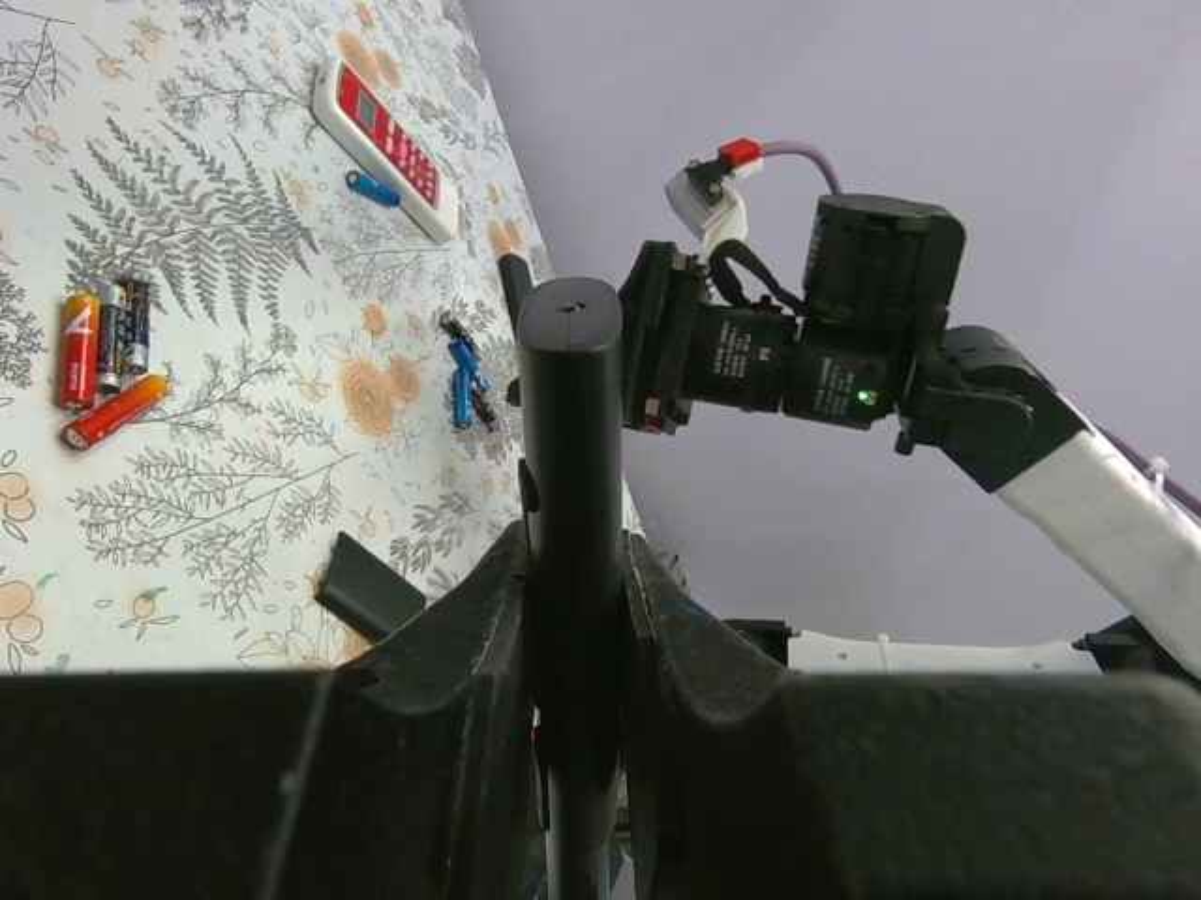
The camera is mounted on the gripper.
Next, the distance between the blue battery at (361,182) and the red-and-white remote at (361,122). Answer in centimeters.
3.8
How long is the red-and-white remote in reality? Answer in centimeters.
13.2
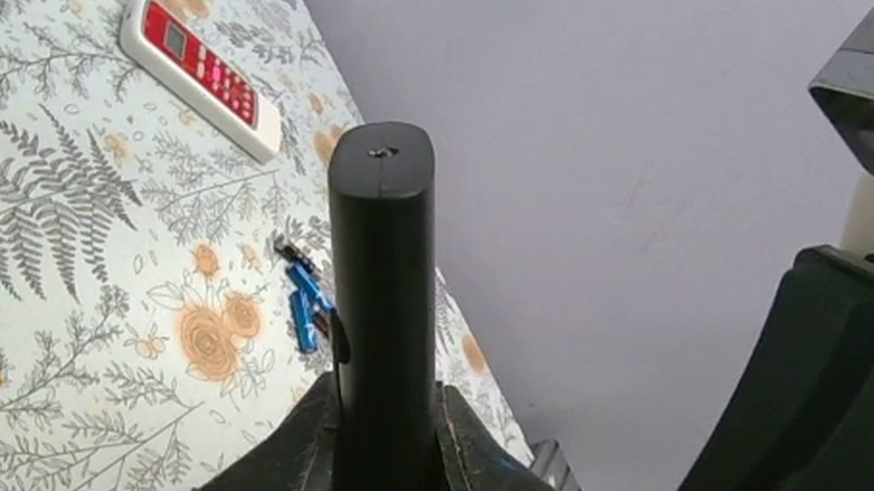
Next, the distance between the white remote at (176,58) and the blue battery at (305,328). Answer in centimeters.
18.9
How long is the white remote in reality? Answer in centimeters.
13.1
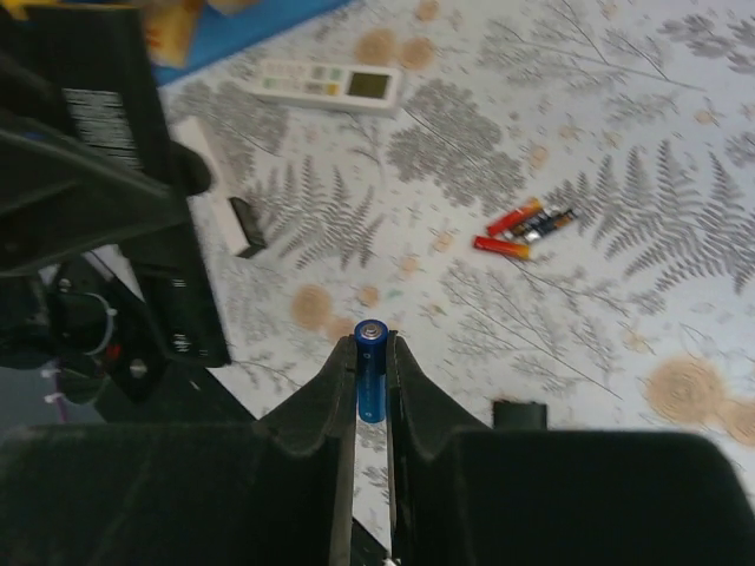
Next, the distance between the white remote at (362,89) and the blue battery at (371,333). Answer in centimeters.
31.1
